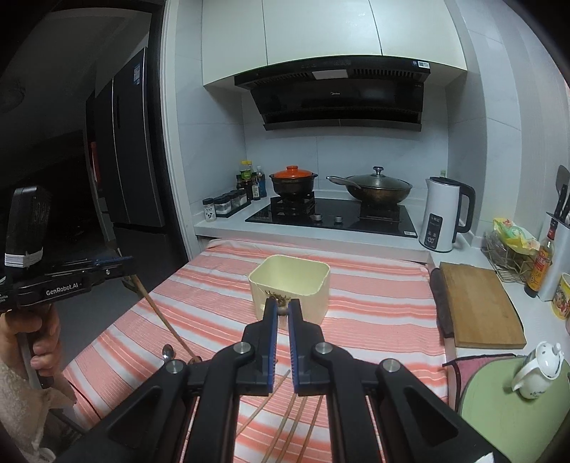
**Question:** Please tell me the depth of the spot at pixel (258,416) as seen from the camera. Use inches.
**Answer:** 11.7 inches

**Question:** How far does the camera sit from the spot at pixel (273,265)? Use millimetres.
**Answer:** 562 millimetres

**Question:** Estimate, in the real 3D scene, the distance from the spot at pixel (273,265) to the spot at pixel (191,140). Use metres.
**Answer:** 0.781 metres

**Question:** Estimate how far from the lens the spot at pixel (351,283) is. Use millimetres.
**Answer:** 621 millimetres

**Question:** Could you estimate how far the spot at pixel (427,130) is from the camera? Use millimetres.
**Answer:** 879 millimetres

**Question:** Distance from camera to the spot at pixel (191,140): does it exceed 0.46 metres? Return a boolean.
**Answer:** true

